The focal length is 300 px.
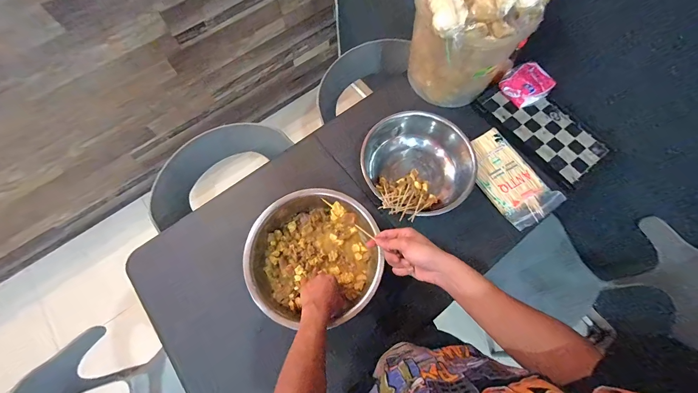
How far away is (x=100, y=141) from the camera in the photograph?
4.169 ft

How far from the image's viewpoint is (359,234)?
0.738 m

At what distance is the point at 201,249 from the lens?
874mm

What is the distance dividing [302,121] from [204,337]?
125.8cm

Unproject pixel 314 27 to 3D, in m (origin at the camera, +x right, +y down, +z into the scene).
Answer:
(-0.176, -0.866, 1.553)

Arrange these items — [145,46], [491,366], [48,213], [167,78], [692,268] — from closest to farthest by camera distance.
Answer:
[491,366]
[692,268]
[145,46]
[167,78]
[48,213]

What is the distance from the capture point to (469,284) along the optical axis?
453 millimetres

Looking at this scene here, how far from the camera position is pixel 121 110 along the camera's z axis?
1245 mm

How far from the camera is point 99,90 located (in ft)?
3.724

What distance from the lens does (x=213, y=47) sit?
4.367 feet

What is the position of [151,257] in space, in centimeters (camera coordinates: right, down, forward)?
(-51.0, 15.8, 77.9)

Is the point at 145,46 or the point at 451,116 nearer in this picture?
the point at 451,116

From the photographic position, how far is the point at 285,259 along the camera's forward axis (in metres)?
0.724

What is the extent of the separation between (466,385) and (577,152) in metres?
0.747

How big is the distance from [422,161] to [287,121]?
1.064 m

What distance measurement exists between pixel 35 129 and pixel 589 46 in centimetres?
175.7

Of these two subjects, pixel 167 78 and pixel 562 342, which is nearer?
pixel 562 342

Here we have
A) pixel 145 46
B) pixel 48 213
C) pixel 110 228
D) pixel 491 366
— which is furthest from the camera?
pixel 110 228

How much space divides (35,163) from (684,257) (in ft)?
7.193

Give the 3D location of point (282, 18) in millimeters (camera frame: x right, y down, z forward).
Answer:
(-316, -839, 1424)

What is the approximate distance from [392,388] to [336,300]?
24.6cm

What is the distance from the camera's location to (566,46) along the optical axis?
74.6 cm

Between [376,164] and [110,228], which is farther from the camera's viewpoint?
[110,228]
